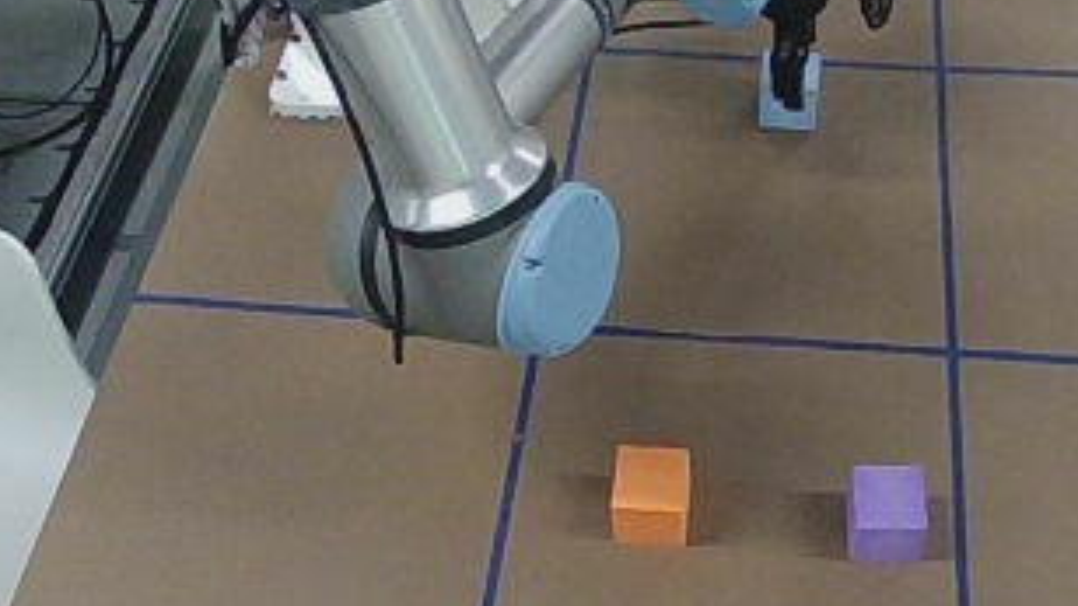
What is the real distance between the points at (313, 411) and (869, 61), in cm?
72.4
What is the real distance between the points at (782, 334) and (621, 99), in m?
0.367
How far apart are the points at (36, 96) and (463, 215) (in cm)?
204.9
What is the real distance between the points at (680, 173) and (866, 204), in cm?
19.8
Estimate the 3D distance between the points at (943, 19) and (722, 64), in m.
0.268
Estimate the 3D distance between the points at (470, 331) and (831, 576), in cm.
40.9
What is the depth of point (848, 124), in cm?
140.8
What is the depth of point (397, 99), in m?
0.752
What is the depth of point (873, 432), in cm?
118.4
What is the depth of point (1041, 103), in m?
1.435
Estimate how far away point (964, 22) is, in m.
1.509
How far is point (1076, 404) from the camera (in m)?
1.202
